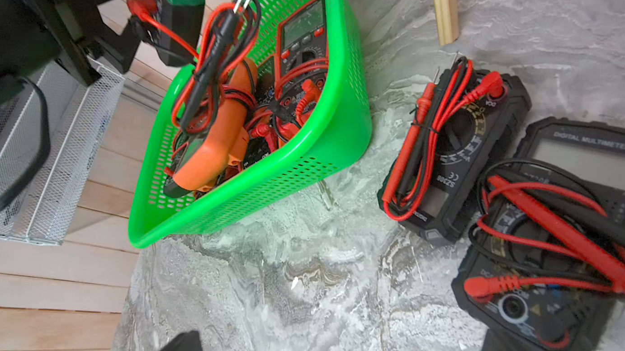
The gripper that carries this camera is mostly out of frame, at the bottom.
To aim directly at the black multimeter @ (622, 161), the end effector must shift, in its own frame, up.
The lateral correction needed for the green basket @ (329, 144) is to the left.
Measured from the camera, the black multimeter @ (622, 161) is 6.0 in away.
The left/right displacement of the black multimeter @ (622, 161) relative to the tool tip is 5.5 in right.
